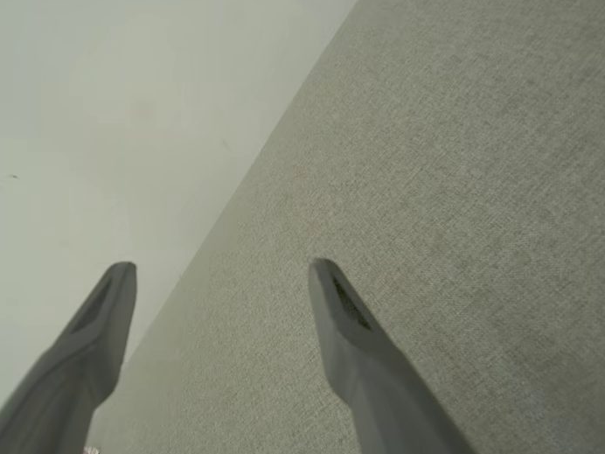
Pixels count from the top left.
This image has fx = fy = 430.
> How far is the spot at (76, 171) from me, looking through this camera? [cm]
Around 59.2cm.
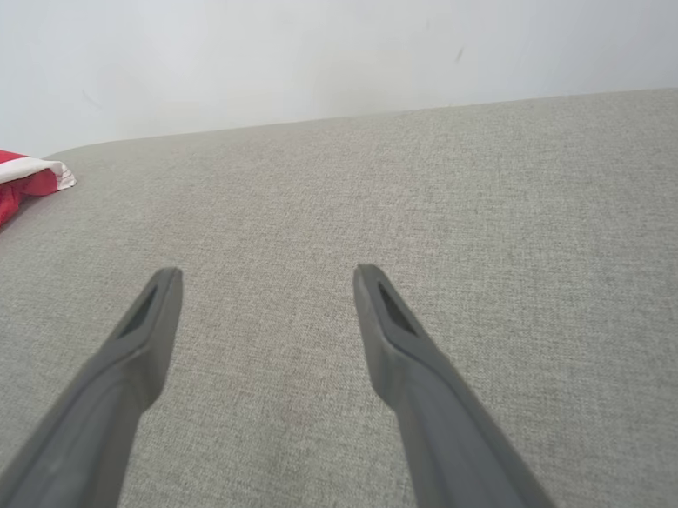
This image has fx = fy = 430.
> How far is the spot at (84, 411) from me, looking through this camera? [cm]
Around 6.4cm.
